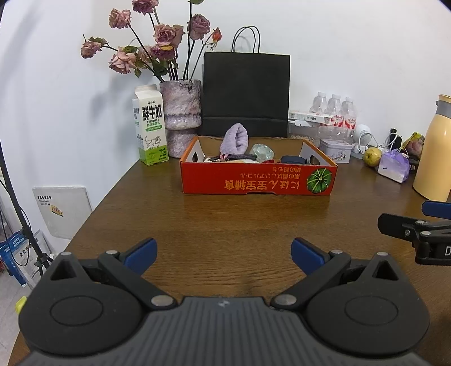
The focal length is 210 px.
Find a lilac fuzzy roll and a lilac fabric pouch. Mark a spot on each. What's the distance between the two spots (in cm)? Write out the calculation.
Lilac fuzzy roll: at (235, 141), depth ≈ 53.7 cm
Lilac fabric pouch: at (393, 165), depth ≈ 49.4 cm
Gap across the image ≈ 50.0 cm
Depth gap = 53.7 − 49.4 = 4.3 cm
Straight-line distance = √(gap across the image² + depth gap²) = √(50.0² + 4.3²) = 50.2 cm
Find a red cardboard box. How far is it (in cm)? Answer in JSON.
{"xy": [201, 178], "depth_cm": 41.2}
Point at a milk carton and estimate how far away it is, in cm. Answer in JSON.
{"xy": [148, 107], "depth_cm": 52.0}
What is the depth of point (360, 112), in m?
0.673
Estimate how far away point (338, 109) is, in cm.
65.3
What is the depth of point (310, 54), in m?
0.586
